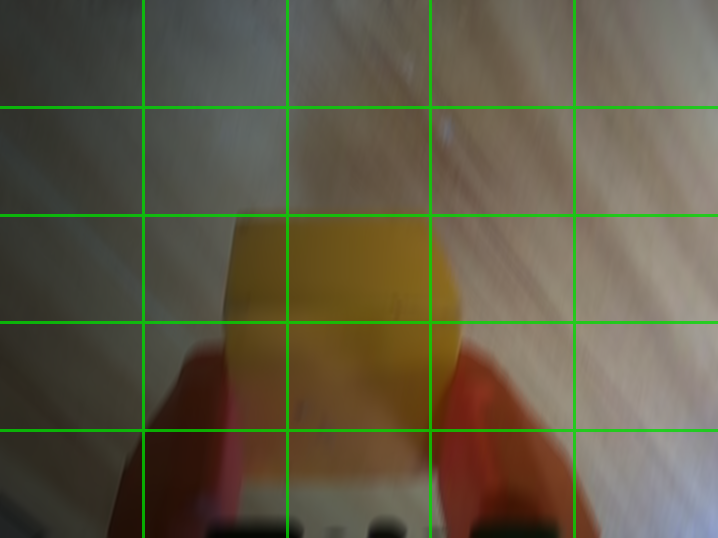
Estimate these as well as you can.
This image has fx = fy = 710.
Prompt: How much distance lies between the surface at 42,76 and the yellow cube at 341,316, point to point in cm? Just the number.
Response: 11.4

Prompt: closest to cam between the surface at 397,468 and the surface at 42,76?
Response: surface at 397,468

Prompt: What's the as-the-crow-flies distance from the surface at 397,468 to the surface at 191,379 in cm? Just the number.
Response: 4.5

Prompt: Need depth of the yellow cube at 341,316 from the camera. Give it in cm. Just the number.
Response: 12.0

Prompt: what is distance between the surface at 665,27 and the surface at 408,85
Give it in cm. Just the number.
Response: 5.9

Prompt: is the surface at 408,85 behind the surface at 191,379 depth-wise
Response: Yes.

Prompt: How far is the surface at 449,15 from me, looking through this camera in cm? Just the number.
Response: 17.0

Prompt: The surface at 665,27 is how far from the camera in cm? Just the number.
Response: 17.0

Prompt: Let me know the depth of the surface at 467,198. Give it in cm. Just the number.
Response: 19.1

